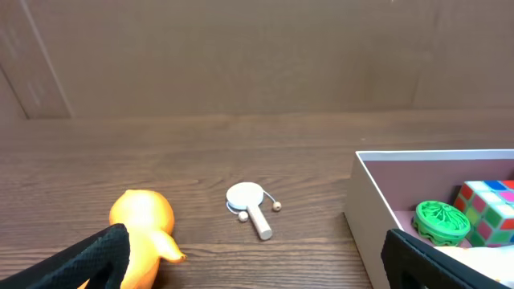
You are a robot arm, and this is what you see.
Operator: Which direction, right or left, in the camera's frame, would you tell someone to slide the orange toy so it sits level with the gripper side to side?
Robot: Right
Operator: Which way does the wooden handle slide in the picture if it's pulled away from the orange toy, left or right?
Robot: Right
